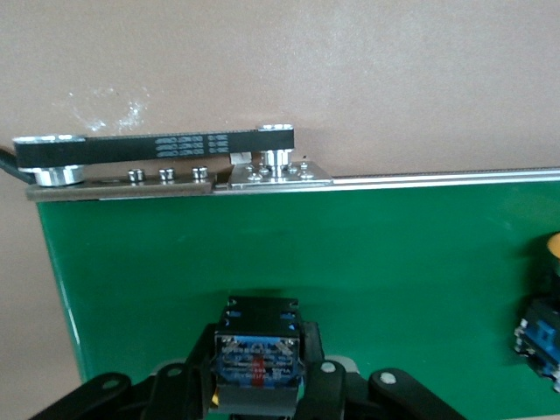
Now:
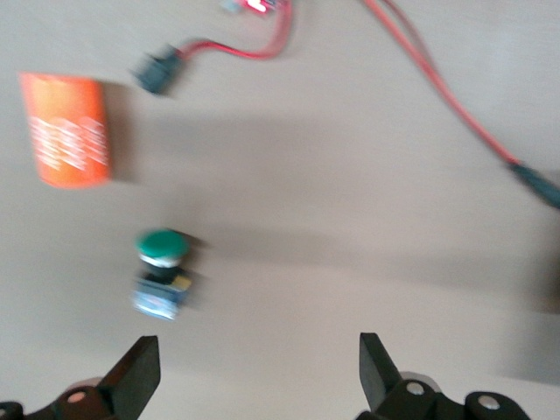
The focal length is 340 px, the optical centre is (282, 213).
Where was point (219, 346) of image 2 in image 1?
out of view
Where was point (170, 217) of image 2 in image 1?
out of view
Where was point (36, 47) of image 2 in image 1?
out of view
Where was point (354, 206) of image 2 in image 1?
out of view
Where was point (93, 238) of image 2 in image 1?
out of view
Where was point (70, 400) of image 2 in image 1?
on the gripper
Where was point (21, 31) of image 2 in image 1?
out of view
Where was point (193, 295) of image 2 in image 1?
out of view
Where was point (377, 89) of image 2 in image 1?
out of view
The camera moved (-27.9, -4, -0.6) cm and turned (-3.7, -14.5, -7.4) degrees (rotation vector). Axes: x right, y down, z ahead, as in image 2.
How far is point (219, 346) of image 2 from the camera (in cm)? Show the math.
Match in image 1: out of view, so can't triangulate
Estimated depth ≈ 34.9 cm
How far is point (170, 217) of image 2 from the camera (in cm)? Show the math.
Match in image 1: out of view, so can't triangulate
Estimated depth ≈ 30.5 cm
